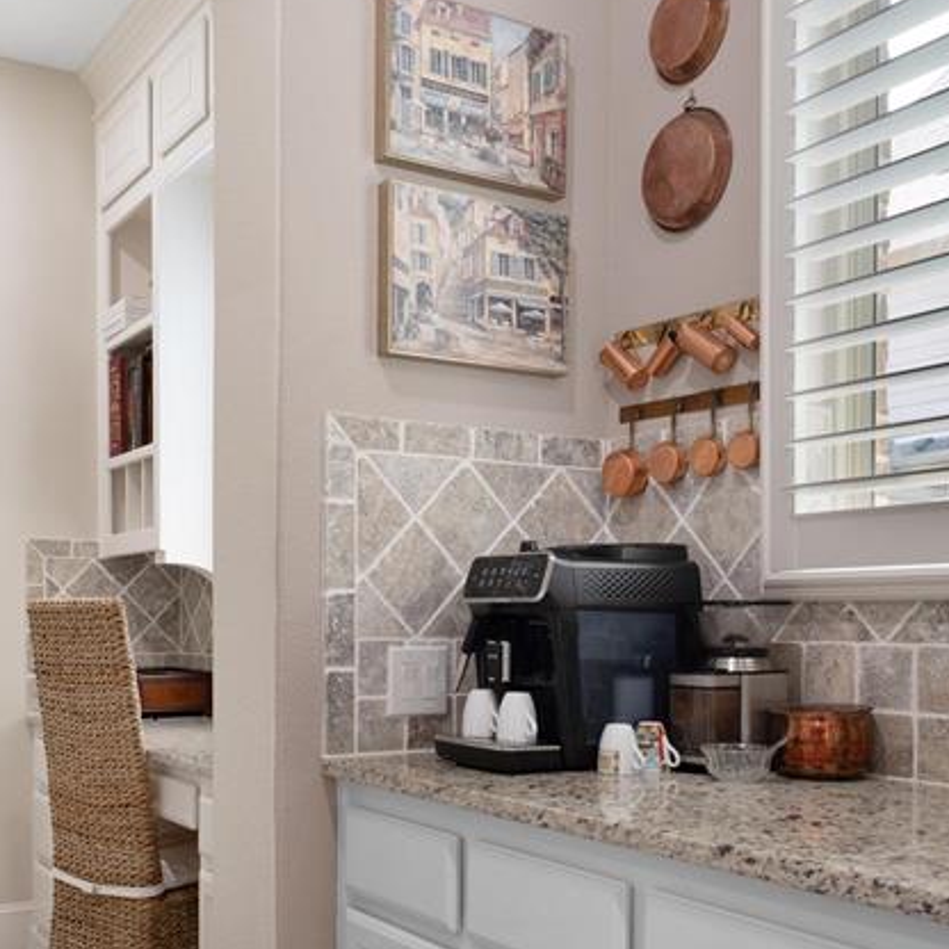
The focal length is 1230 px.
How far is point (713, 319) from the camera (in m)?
2.213
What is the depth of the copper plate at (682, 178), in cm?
221.1
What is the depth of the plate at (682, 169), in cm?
221.1
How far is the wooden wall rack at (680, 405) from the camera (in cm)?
223.4
